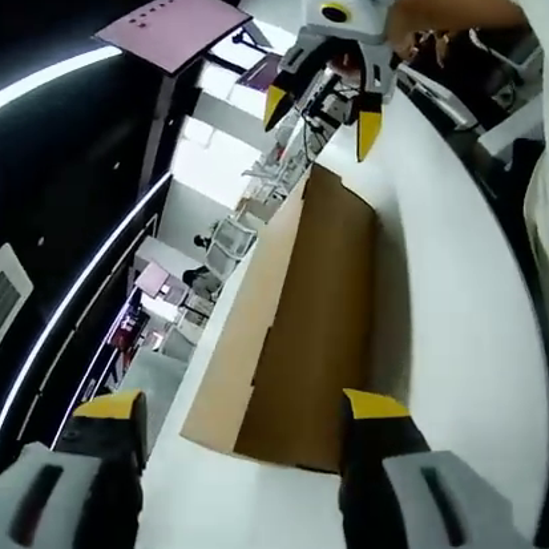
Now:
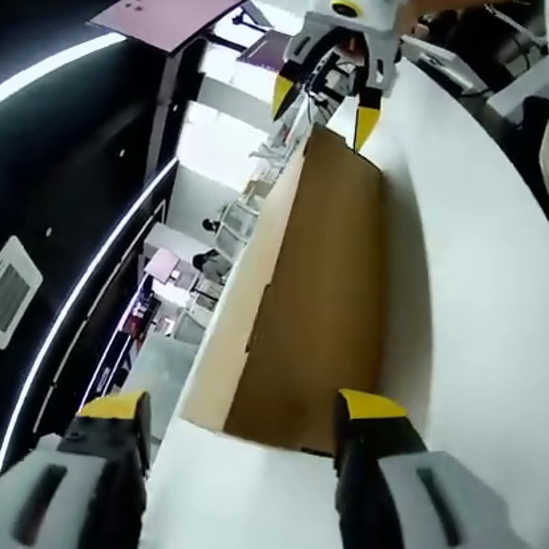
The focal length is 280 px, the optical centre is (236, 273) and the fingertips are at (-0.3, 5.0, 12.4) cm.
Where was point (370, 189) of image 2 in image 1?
[362, 227]
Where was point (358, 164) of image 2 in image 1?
[352, 203]
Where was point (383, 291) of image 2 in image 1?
[370, 321]
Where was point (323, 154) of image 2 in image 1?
[321, 195]
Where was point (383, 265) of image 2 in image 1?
[371, 297]
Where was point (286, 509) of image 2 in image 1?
[281, 520]
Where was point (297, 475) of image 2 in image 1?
[290, 489]
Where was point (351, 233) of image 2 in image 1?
[344, 270]
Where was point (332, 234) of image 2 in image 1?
[328, 273]
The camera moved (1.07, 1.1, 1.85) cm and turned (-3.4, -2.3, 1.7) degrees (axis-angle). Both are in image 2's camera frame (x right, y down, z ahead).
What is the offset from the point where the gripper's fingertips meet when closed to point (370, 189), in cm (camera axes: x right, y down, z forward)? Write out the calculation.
Same point in image 1: (362, 227)
Lens distortion: too large to triangulate
Depth ≈ 24.6 cm
Right of the camera ≈ 13.3 cm
Down from the camera ≈ -8.3 cm
From the fingertips = (right, down, depth) − fingertips = (13.3, -8.3, 24.6) − (-0.3, 5.0, 12.4) = (13.6, -13.3, 12.2) cm
Between the fingers? no
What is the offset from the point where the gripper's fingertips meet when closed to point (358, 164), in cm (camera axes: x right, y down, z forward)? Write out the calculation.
Same point in image 1: (352, 203)
Lens distortion: too large to triangulate
Depth ≈ 26.0 cm
Right of the camera ≈ 12.9 cm
Down from the camera ≈ -11.5 cm
From the fingertips = (right, down, depth) − fingertips = (12.9, -11.5, 26.0) − (-0.3, 5.0, 12.4) = (13.2, -16.5, 13.6) cm
Between the fingers? no
